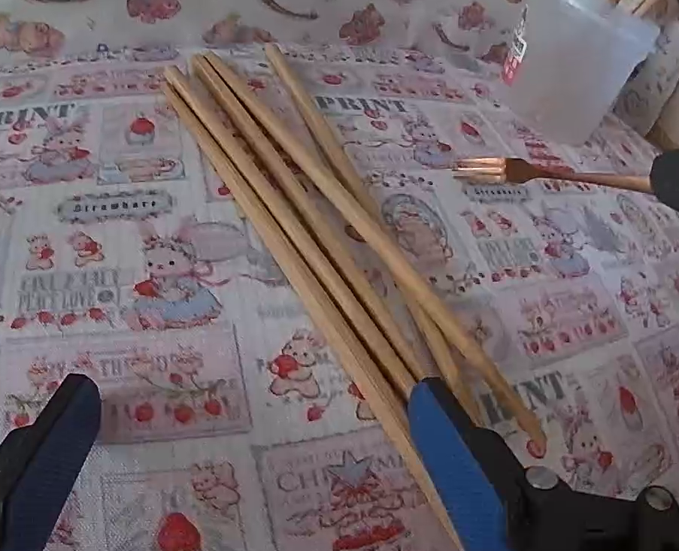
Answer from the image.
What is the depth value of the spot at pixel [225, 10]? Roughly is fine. 223 millimetres.
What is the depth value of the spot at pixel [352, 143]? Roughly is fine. 213 millimetres.
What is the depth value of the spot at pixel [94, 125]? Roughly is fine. 179 millimetres.
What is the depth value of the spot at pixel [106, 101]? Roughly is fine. 190 millimetres.
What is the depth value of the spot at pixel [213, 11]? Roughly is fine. 221 millimetres.
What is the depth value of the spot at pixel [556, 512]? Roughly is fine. 69 millimetres.
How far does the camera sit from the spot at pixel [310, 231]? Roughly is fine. 169 millimetres.
